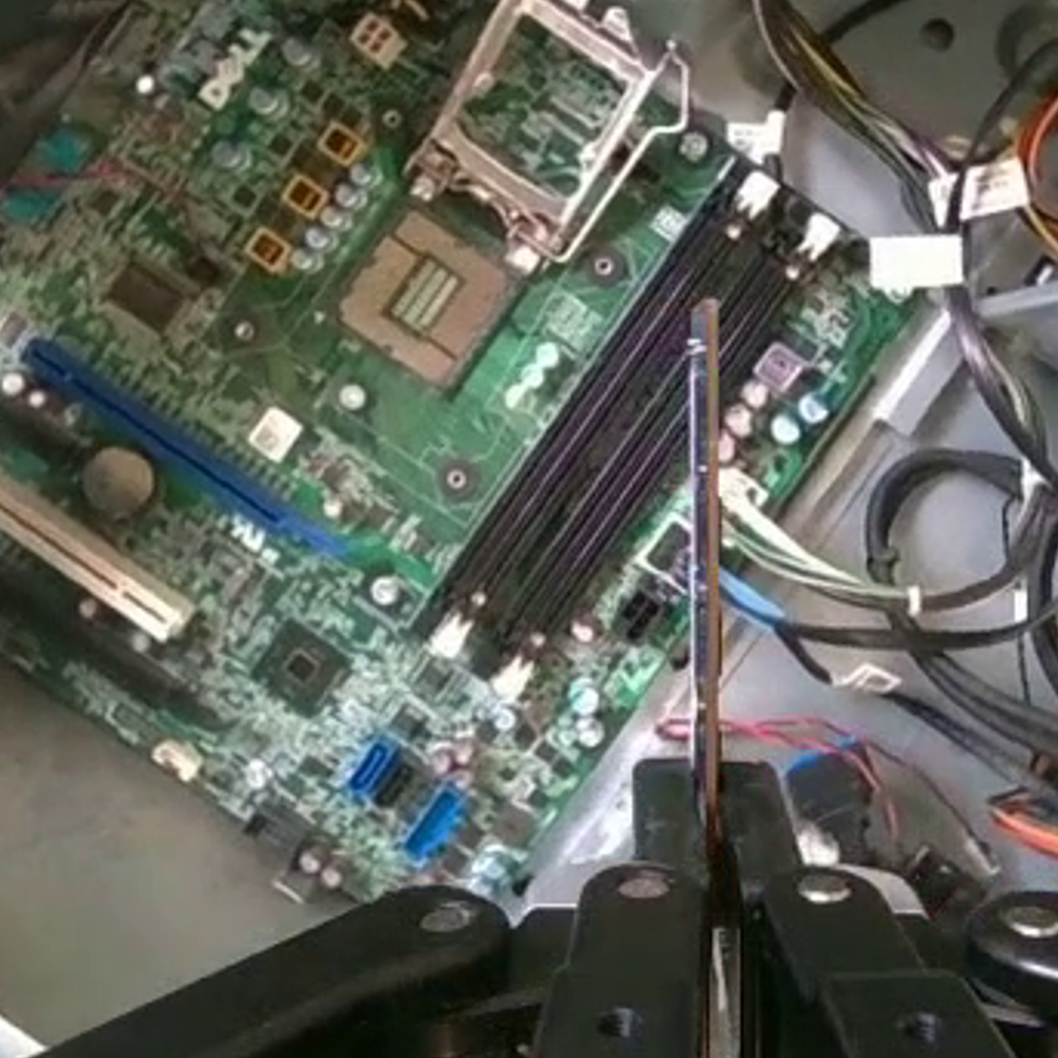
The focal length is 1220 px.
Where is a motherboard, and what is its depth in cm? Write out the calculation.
Position in the image: (282, 442)
Endpoints: (68, 699), (588, 13)
Apparent size = sqrt((588 - 68)**2 + (699 - 13)**2) = 861 px
True size ~ 24.7 cm
Depth = focal length * true size / apparent size = 1220 * 24.7 / 861 = 35.0 cm
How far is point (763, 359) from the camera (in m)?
0.347
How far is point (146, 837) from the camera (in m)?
0.328
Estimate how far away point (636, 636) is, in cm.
34.6
